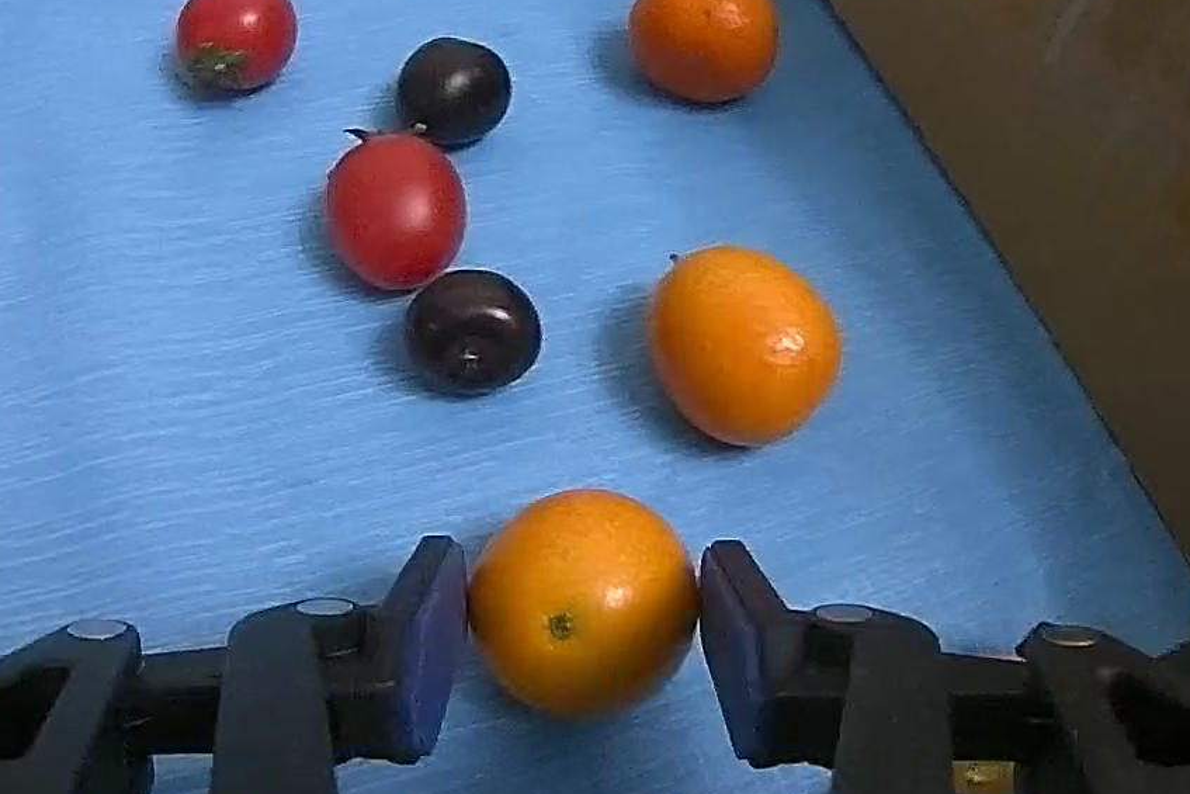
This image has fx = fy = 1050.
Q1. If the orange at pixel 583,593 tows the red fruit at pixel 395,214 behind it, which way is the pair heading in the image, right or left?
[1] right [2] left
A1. 1

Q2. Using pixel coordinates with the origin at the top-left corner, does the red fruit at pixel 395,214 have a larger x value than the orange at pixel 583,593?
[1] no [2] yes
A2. 1

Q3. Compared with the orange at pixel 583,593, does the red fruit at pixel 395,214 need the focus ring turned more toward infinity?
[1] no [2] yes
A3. 2

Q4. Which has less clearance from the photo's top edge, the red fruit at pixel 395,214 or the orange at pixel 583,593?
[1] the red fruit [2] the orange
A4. 1

